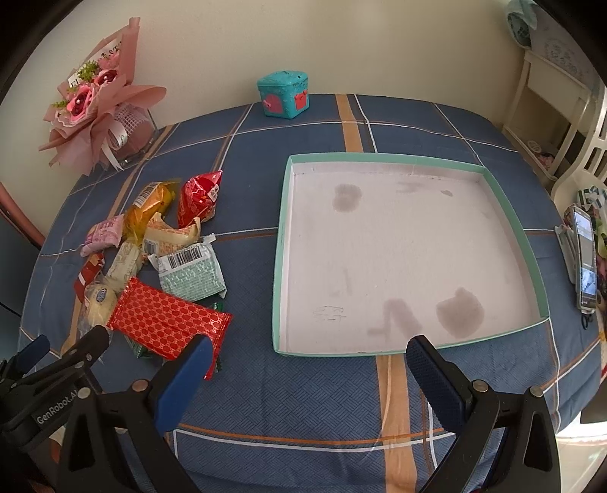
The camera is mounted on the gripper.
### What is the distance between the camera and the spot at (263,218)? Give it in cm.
26.5 cm

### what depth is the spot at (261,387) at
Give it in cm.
18.0 cm

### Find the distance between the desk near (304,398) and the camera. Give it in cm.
17.3 cm

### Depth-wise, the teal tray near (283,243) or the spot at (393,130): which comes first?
the teal tray near (283,243)

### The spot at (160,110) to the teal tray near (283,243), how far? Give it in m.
0.560 m

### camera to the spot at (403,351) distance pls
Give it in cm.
17.9 cm

